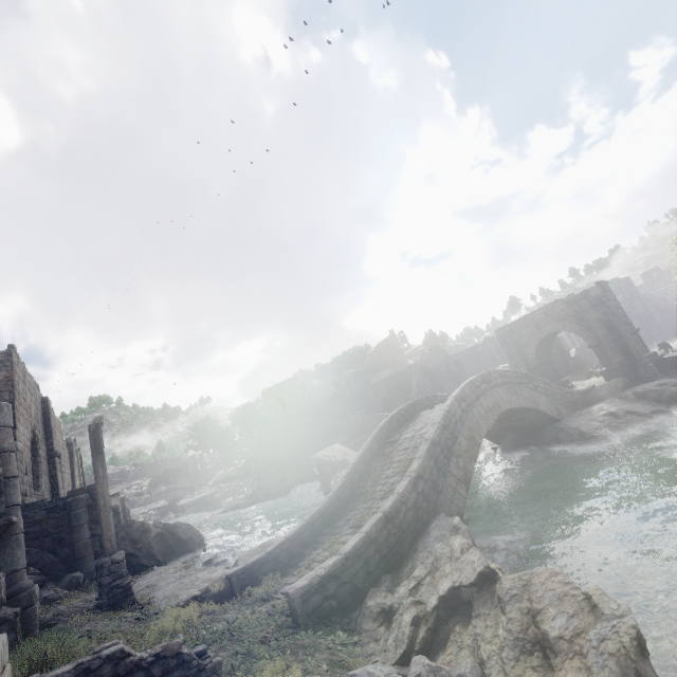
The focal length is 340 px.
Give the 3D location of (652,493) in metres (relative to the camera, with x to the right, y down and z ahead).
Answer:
(9.98, 4.93, 10.77)

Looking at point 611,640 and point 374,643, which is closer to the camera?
point 611,640

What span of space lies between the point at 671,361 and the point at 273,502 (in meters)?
33.5

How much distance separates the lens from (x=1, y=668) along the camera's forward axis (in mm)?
3557

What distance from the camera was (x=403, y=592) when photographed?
6500 mm

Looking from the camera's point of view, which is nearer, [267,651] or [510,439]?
[267,651]

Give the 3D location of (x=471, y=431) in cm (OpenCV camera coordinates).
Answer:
(449, 313, 1145)

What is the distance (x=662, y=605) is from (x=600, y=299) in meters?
20.6

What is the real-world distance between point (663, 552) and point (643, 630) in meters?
2.86

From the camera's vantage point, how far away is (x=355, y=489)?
488 inches

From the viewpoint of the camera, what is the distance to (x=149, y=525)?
16109 mm

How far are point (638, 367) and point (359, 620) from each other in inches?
829

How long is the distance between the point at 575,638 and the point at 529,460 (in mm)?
13215

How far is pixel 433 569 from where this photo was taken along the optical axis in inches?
268

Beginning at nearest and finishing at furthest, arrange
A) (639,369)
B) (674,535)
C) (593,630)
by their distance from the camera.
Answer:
(593,630) < (674,535) < (639,369)

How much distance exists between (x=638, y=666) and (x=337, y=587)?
5.17 metres

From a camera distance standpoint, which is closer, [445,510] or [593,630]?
[593,630]

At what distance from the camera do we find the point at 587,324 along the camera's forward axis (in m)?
22.5

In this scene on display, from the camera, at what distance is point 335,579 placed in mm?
7062

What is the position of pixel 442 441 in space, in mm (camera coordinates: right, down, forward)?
(3249, 3216, 10555)

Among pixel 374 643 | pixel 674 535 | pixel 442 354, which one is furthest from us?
pixel 442 354

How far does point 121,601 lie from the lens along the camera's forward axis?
8555 millimetres

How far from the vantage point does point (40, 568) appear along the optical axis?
10.8 metres
